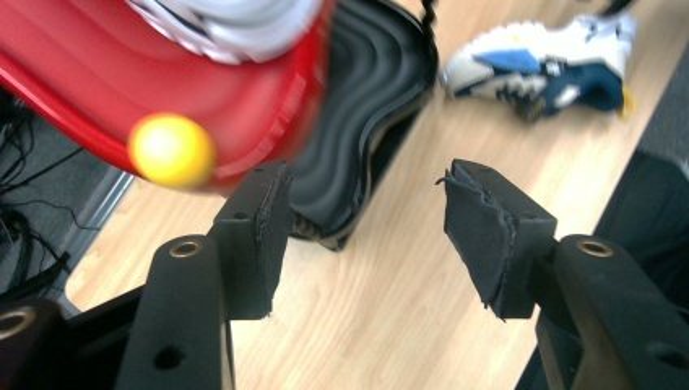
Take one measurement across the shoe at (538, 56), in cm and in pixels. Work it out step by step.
Real span ≈ 10.5 cm
Opposite edges: (535, 23), (545, 115)
Span in pixels = √((545 − 535)² + (115 − 23)²) = 93 px
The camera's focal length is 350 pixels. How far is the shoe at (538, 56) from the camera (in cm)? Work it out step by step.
Depth = focal length × real span / span in pixels = 350 × 10.5 / 93 = 39.5 cm
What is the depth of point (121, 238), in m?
0.544
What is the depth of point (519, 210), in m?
0.081
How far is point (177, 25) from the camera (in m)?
0.160
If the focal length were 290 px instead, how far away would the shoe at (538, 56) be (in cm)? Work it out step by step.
Depth = focal length × real span / span in pixels = 290 × 10.5 / 93 = 32.7 cm
